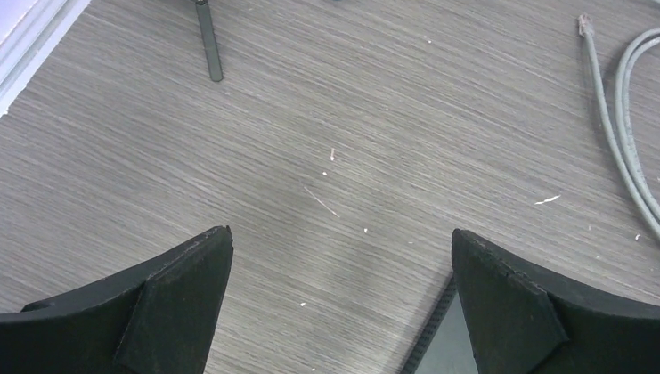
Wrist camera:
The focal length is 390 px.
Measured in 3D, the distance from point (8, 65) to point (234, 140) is 19.2 cm.
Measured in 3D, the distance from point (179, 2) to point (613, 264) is 43.2 cm.
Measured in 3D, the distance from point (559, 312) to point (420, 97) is 28.2 cm.
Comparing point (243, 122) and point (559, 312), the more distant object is point (243, 122).
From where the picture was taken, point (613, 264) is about 30.4 cm away.
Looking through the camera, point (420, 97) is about 33.5 cm away.
